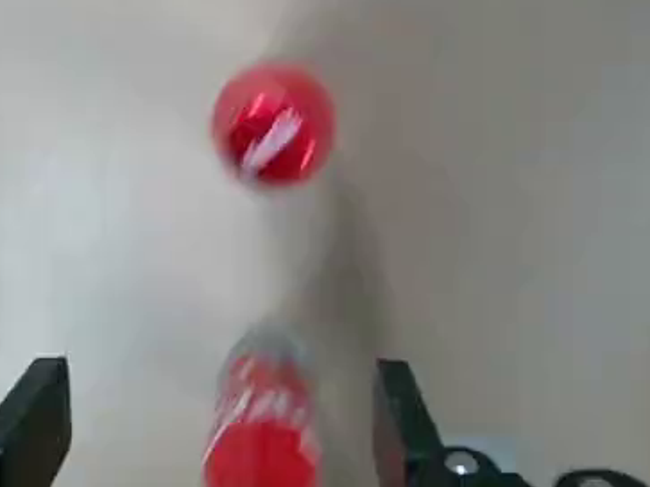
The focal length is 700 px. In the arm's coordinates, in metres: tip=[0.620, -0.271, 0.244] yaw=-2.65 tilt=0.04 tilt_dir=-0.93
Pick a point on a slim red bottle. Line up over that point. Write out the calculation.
Slim red bottle: pixel (260, 464)
Spot straight below the gripper: (256, 212)
Error right in the picture ≈ 0.005 m
Error up in the picture ≈ -0.075 m
Picture right, in the arm's axes = (cos(yaw), sin(yaw)) = (cos(-2.65), sin(-2.65)) = (-0.882, -0.472)
Picture up, in the arm's axes = (-sin(yaw), cos(yaw)) = (0.472, -0.882)
Move = error right × picture right + error up × picture up = 0.005 × (-0.882, -0.472) + (-0.075) × (0.472, -0.882) = (-0.040, 0.064) m
Target = tip + move = (0.620, -0.271) + (-0.040, 0.064) = (0.580, -0.207) m
Length of the move = √((-0.040)² + 0.064²) = 0.075 m
Lined up already (within 0.02 m)? 0.075 ≥ 0.02, so no
